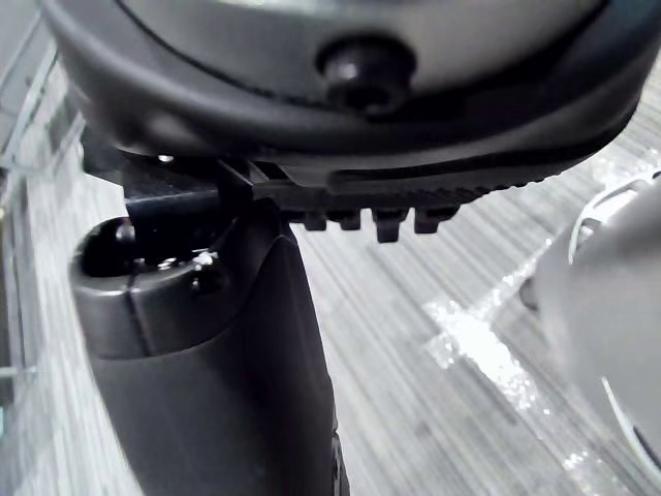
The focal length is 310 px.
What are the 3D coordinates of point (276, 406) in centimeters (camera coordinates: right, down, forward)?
(-1.3, 3.2, 6.4)

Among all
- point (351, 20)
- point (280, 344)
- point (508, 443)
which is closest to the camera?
point (351, 20)

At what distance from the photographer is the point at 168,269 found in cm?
4.9

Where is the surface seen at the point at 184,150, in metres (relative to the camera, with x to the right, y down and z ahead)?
(-0.028, -0.019, 0.058)

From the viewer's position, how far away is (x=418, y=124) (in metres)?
0.05

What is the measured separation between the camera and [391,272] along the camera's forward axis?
700 millimetres

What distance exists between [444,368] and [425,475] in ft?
0.73

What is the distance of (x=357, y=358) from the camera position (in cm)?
73.0

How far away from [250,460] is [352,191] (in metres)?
0.06

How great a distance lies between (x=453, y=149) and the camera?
0.06m

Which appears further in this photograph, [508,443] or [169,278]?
[508,443]

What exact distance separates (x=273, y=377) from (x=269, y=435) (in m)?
0.01

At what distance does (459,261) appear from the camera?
63.0 cm

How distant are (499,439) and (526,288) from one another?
0.28 m

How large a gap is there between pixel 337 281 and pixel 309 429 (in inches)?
27.49

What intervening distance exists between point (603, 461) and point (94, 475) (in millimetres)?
1340

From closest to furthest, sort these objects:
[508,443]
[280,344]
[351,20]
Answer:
[351,20]
[280,344]
[508,443]

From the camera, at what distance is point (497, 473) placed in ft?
1.88

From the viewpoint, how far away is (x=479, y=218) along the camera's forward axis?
61.7 centimetres

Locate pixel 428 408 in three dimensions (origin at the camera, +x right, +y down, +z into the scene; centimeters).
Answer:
(18.8, 32.2, 64.4)

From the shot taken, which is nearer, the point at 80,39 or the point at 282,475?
the point at 80,39

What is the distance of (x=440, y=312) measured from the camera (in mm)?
641
